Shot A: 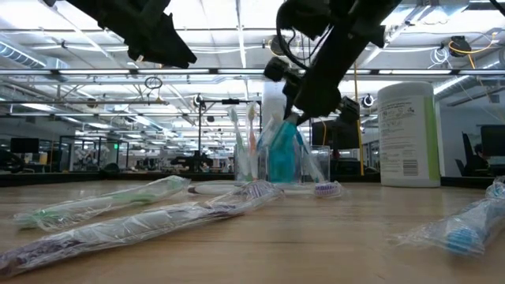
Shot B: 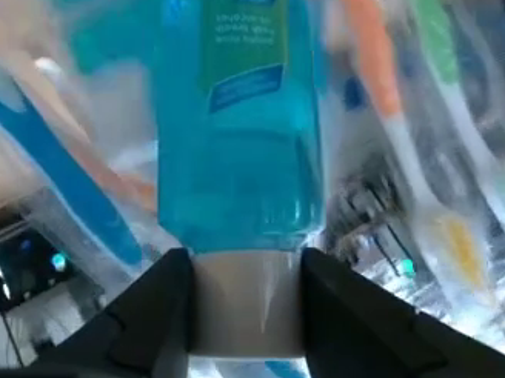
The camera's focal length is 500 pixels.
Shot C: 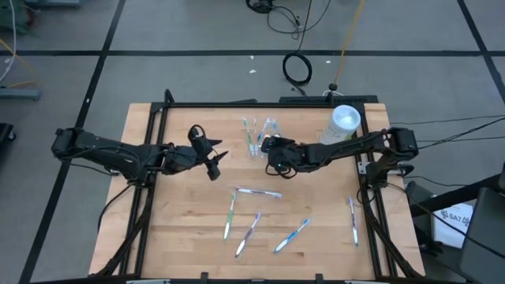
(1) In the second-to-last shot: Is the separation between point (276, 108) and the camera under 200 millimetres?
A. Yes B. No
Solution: A.
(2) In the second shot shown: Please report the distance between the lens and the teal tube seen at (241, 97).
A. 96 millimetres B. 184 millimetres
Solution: A.
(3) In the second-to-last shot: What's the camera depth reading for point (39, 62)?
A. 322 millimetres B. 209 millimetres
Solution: B.
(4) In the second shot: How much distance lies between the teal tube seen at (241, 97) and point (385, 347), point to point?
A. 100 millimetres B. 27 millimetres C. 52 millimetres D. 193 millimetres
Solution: C.
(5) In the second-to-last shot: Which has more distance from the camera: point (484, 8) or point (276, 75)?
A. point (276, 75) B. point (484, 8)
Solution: B.
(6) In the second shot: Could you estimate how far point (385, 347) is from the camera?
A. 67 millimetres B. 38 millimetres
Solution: A.
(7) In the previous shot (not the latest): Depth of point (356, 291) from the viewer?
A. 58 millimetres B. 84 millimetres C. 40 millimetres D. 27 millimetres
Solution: B.
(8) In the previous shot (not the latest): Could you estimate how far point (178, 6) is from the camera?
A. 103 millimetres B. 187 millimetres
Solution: A.
